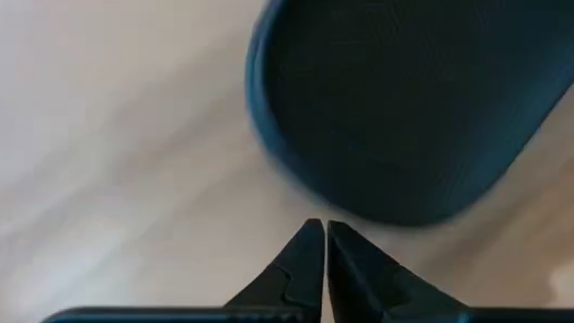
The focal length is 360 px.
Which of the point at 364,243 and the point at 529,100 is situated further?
the point at 529,100

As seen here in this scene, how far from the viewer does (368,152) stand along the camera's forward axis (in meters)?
0.121

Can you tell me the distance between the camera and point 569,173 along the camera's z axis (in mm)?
122

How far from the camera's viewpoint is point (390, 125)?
12.0 centimetres

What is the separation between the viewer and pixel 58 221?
121 mm

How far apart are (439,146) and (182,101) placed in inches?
3.46

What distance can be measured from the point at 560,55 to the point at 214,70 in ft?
0.380

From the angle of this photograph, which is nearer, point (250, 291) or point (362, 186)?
point (250, 291)

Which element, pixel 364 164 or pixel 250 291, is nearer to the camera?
pixel 250 291

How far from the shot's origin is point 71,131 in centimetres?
11.9

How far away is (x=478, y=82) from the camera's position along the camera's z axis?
0.387 feet

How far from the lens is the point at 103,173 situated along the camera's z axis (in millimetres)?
120

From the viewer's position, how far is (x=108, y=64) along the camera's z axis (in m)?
0.116

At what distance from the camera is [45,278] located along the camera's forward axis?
0.123 meters

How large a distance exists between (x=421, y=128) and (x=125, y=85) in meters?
0.099

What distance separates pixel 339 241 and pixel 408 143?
0.051 meters

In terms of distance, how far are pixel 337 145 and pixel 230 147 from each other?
0.036 metres

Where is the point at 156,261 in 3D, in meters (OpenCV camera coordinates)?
(-0.046, 0.035, 0.124)

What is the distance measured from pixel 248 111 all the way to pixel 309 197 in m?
0.036

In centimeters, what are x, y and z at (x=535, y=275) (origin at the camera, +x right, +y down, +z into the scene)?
(9.3, 4.3, 12.7)

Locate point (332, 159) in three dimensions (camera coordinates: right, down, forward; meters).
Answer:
(0.016, -0.001, 0.121)

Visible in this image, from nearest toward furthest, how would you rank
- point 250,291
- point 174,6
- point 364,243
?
point 250,291, point 364,243, point 174,6

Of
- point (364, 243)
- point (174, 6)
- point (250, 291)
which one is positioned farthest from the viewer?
point (174, 6)
